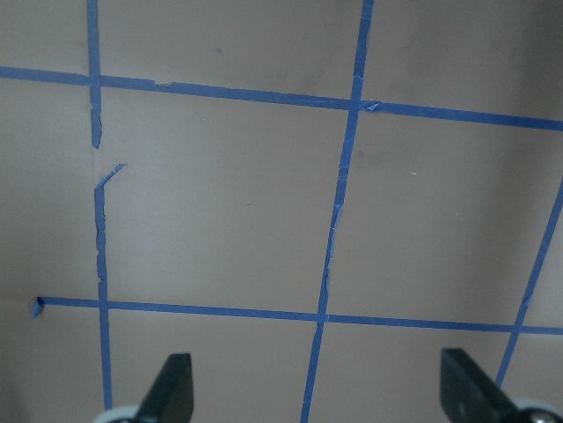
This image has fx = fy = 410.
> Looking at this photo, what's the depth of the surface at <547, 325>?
19.2 inches
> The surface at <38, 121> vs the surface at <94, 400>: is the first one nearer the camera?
yes
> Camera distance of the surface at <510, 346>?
19.5 inches
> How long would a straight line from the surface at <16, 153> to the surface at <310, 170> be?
11.3 inches
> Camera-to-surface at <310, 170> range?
16.2 inches
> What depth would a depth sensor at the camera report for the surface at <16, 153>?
15.5 inches
